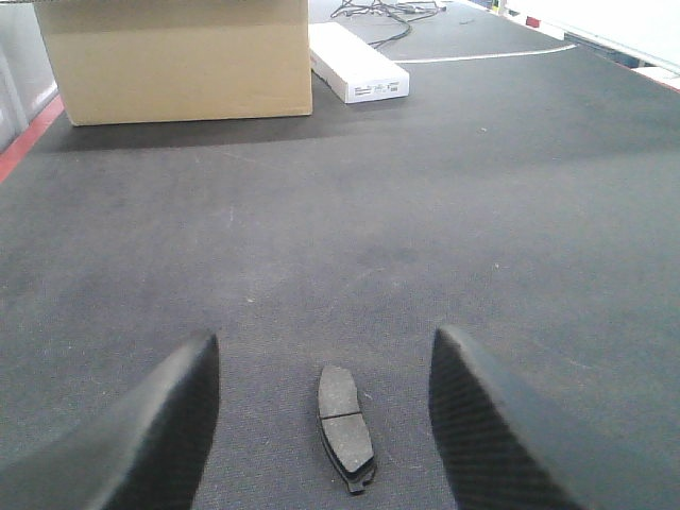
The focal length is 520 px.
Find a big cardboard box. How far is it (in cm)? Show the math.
Location: (133, 61)
Endpoints: (51, 63), (308, 52)
Span in the image = sqrt((308 - 51)**2 + (63 - 52)**2) = 257 px
True span ~ 44.3 cm
Depth = focal length * true span / span in the image = 520 * 44.3 / 257 = 89.6 cm
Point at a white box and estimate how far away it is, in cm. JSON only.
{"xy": [359, 73], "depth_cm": 108.3}
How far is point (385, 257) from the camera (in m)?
0.605
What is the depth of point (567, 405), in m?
0.426
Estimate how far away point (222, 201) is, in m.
0.729
